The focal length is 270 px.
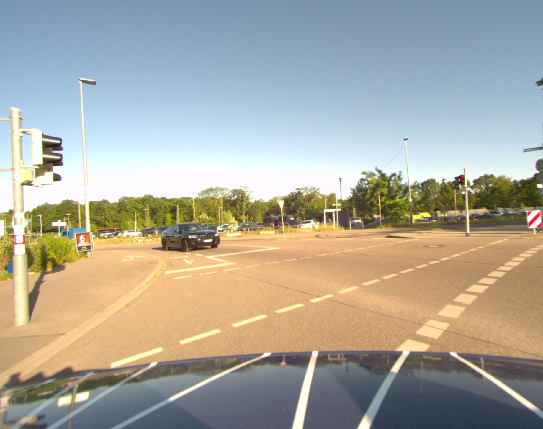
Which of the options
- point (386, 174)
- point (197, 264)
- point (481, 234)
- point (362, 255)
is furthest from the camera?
point (386, 174)

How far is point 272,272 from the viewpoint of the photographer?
817cm

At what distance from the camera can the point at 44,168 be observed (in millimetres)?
4972

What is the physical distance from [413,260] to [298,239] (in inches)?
541

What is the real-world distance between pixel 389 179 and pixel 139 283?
27.0 m

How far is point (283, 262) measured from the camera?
9978 millimetres

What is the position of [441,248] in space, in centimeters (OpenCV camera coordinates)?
(694, 137, 984)

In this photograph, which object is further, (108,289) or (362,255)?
(362,255)

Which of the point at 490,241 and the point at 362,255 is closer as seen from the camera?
the point at 362,255

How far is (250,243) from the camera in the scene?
20006mm

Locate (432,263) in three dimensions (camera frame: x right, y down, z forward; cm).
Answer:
(479, 144, 722)

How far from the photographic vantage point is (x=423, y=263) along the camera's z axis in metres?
7.35

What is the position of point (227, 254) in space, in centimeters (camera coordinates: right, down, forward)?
(-205, 201, 1416)

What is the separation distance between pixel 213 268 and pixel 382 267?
5.92 meters

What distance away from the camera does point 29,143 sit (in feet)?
16.1

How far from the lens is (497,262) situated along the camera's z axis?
6.56 metres

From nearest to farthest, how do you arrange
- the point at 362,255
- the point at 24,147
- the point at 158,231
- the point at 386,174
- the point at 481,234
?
the point at 24,147 < the point at 362,255 < the point at 481,234 < the point at 386,174 < the point at 158,231

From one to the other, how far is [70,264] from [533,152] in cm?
2113

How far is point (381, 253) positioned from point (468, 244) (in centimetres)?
399

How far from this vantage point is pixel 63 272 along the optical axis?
35.3ft

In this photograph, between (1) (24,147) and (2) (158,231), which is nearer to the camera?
(1) (24,147)

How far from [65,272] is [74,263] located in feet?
8.38

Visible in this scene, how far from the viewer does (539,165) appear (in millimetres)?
11155
